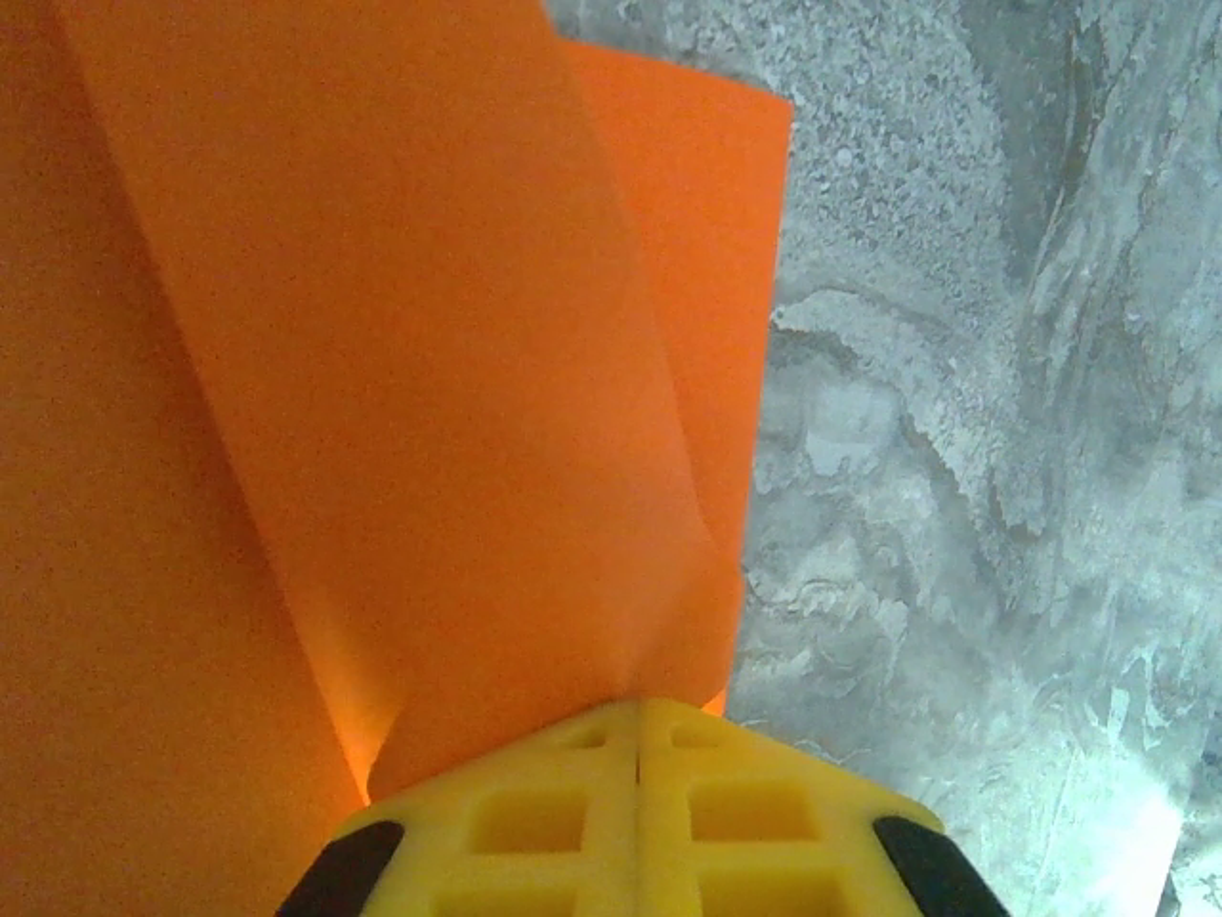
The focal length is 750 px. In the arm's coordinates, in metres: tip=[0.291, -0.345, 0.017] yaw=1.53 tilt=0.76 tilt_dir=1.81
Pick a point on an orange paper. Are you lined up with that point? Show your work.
Orange paper: pixel (382, 383)
Going straight down, the gripper lands at: (624, 737)
Offset right in the image ≈ -0.028 m
Offset up in the image ≈ 0.048 m
Image right, in the arm's axes = (cos(yaw), sin(yaw)) = (cos(1.53), sin(1.53)) = (0.041, 0.999)
Image up, in the arm's axes = (-sin(yaw), cos(yaw)) = (-0.999, 0.041)
Move = offset right * image right + offset up * image up = -0.028 * (0.041, 0.999) + 0.048 * (-0.999, 0.041) = (-0.049, -0.026) m
New position = tip + move = (0.291, -0.345) + (-0.049, -0.026) = (0.242, -0.371) m
Distance to move = sqrt((-0.049)^2 + (-0.026)^2) = 0.055 m
Lined up (within 0.02 m)? 0.055 >= 0.02, so no
